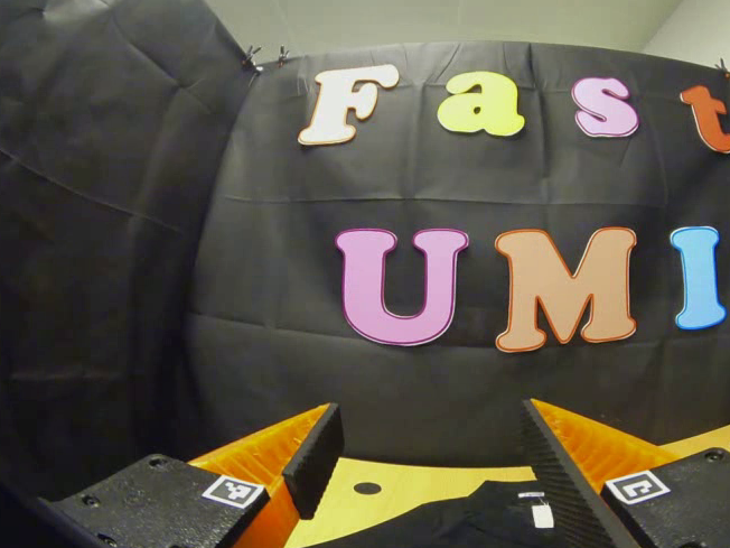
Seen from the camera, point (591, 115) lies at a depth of 26.8 inches.
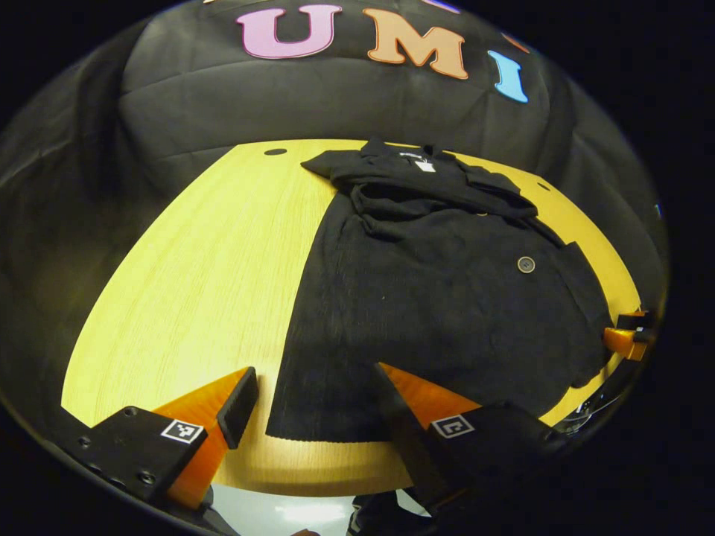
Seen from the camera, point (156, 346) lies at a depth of 4.7 inches.
